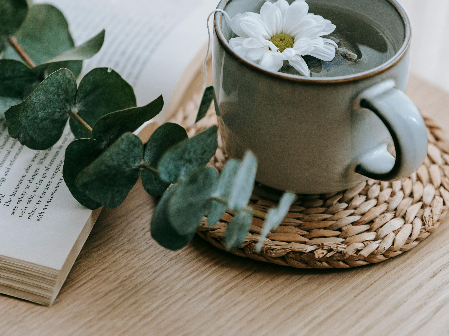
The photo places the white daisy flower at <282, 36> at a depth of 50 centimetres.
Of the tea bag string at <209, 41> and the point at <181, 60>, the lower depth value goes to the tea bag string at <209, 41>.
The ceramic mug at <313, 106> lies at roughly 47 centimetres from the camera.
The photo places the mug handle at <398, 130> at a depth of 47 centimetres.
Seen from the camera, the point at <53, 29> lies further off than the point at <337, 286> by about 10 centimetres.
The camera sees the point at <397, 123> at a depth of 47 centimetres.
